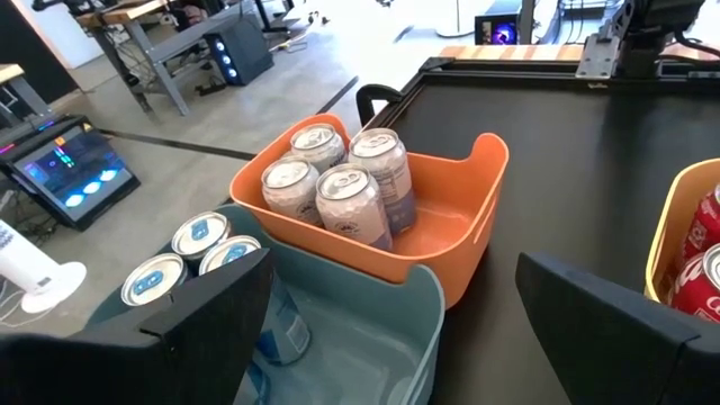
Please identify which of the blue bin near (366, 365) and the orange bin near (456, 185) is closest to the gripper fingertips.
The blue bin.
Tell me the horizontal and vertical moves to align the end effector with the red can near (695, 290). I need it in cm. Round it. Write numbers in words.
Twenty centimetres right, then seven centimetres down.
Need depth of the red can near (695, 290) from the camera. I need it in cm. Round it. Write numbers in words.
Twenty-three centimetres.
